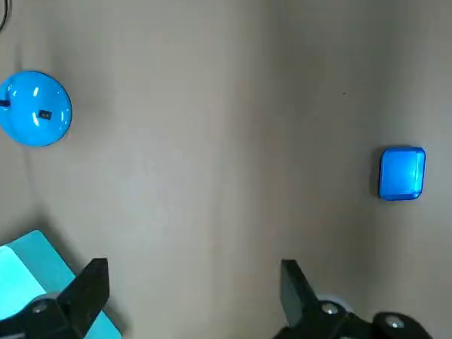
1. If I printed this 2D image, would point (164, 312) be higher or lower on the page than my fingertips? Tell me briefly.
Point (164, 312) is lower in the 2D image.
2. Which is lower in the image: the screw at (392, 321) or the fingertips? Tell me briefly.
In the image, the screw at (392, 321) appears lower than the fingertips.
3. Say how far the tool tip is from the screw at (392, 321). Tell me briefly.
9.3 cm, roughly.
